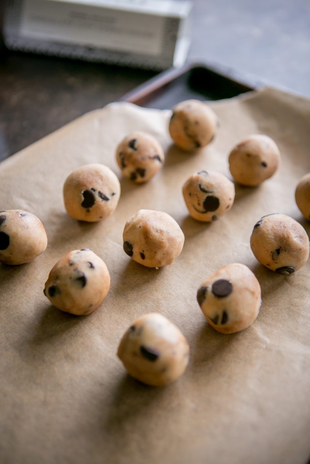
excess range of pixel 101,225 relative to the cookie dough ball located at 230,298 (inches):
2.4
pixel 161,331-pixel 44,212 closer to camera:
pixel 161,331
distance from camera to pixel 188,326 (inches):
13.0
estimated 3D distance, the cookie dough ball located at 230,298 to pixel 188,326 (inches):
1.2
